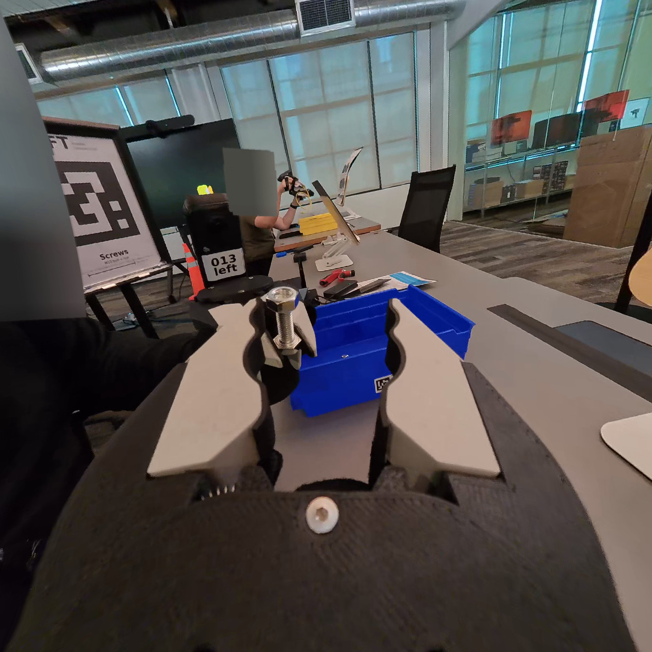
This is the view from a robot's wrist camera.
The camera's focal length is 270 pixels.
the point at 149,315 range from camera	3425 millimeters
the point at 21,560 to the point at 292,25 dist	4938 millimeters
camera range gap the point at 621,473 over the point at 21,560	92 millimeters
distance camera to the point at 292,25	3325 millimeters
